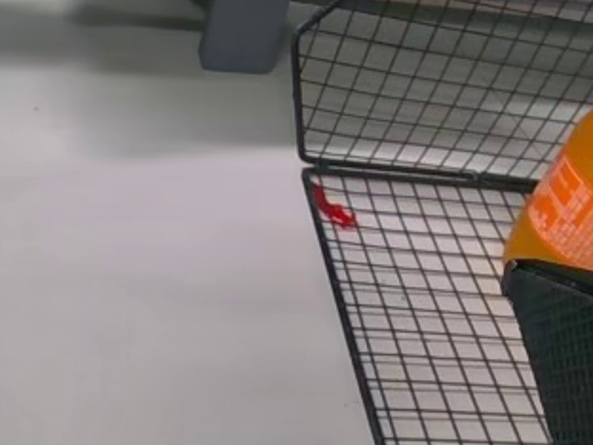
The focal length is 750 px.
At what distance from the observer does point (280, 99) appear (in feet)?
1.353

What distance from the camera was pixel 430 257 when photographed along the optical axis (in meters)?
0.346

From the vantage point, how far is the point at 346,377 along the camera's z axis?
0.280 meters

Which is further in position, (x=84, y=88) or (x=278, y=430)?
(x=84, y=88)

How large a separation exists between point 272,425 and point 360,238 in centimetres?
11.4

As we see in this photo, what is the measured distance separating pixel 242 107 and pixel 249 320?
0.149 metres

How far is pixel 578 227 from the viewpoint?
0.309 m

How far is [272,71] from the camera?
17.03 inches

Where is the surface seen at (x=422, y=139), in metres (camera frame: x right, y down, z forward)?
(0.066, -0.044, 0.419)

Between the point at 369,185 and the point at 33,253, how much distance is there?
0.556 feet

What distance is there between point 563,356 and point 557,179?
238 mm

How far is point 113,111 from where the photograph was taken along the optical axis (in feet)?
1.199

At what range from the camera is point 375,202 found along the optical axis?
367 millimetres

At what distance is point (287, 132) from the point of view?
0.390m

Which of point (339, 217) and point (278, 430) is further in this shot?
point (339, 217)

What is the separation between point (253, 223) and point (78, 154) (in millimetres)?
86

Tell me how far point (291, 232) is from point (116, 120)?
105 millimetres

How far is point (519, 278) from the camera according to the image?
0.340ft

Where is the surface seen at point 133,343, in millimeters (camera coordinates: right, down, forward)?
(-58, 43, 262)

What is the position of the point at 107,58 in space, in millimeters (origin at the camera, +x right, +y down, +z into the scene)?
(-102, -89, 400)
